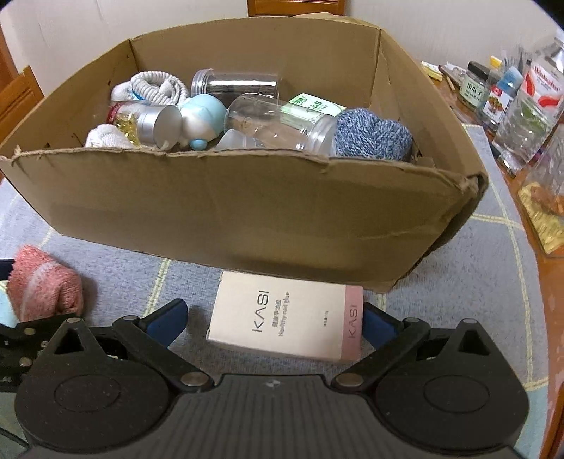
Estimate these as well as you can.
In this photo, of the spot at pixel x=66, y=117 and the spot at pixel x=338, y=137, the more distant one is the spot at pixel x=66, y=117.
Relative to the camera, the spot at pixel x=238, y=355 sits at a depth of 5.6 in.
The additional distance from the camera to the spot at pixel x=262, y=47, beyond the spot at pixel x=361, y=278, is 3.0 in.
Of the spot at pixel x=79, y=140 and the spot at pixel x=265, y=248, the one nearer the lens is the spot at pixel x=265, y=248.
